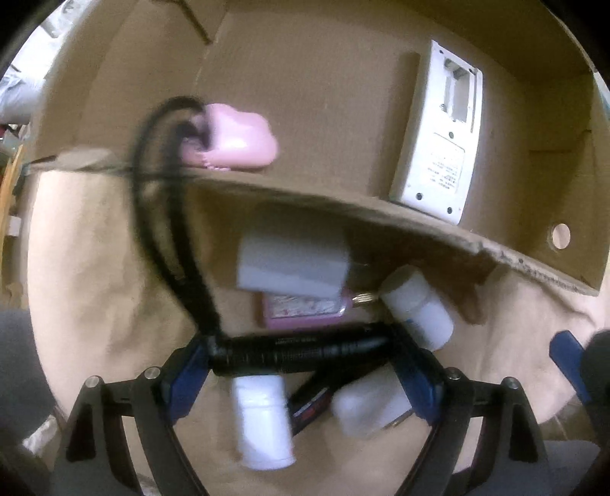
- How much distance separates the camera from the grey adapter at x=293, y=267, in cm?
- around 8.5 cm
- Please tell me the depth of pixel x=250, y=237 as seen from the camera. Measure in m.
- around 0.083 m
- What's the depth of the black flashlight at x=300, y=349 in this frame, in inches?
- around 3.9 in
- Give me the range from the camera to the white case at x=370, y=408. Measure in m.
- around 0.096 m
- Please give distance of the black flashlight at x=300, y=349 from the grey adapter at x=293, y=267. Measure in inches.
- around 1.6 in
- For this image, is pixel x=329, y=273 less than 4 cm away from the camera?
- nope
